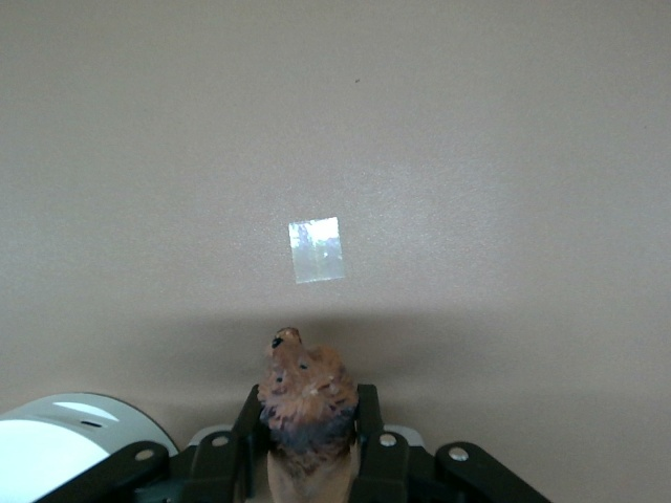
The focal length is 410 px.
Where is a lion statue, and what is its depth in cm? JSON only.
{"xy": [304, 398], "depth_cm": 12.1}
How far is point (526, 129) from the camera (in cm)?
19.7
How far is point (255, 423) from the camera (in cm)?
13.2
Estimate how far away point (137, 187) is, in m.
0.198
